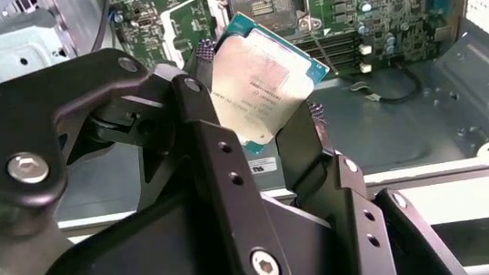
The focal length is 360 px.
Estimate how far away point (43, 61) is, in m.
0.28
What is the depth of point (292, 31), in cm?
34.4
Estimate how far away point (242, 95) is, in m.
0.15
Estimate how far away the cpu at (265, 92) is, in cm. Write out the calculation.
True span ~ 4.2 cm
Opposite edges: (213, 56), (294, 112)
Span in pixels = sqrt((294 - 213)**2 + (112 - 56)**2) = 98 px
Distance from the camera = focal length * true span / span in pixels = 360 * 4.2 / 98 = 15.4 cm
